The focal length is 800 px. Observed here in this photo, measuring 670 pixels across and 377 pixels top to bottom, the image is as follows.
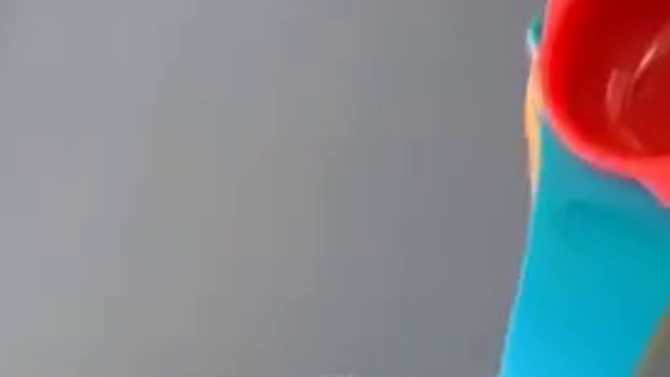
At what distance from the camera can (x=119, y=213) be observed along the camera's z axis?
0.36 metres

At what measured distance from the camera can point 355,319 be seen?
274 millimetres

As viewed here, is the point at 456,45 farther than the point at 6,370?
No

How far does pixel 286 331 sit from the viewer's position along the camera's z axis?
11.38 inches

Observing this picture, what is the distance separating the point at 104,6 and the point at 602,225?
0.30 metres

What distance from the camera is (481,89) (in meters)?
0.27

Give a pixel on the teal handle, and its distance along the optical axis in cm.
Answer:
(572, 356), 16.6 cm

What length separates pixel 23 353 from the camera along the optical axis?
0.37 meters

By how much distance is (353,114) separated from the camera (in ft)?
0.99

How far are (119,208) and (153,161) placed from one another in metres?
0.03

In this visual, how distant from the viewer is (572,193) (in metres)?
0.17

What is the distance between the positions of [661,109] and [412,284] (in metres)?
0.11

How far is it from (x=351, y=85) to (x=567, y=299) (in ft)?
0.51

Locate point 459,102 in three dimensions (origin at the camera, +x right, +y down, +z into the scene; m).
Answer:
(0.043, -0.029, 0.275)

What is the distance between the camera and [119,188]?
1.190 feet

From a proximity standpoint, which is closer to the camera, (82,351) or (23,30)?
(82,351)

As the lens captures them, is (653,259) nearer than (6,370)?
Yes

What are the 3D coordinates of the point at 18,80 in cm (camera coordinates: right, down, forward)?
(-15.1, -5.1, 43.0)
